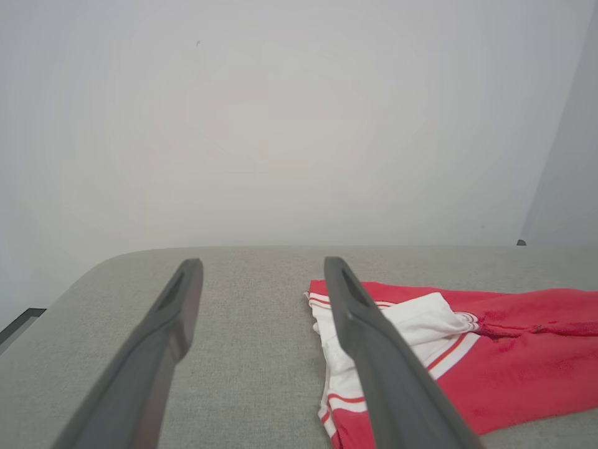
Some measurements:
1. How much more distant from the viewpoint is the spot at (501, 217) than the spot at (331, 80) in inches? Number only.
6.3
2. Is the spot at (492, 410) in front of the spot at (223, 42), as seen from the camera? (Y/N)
Y.
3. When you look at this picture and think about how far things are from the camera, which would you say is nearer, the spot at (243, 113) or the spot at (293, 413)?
spot at (293, 413)
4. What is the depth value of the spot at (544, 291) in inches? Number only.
15.0
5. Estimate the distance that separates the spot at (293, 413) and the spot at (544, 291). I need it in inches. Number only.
12.9
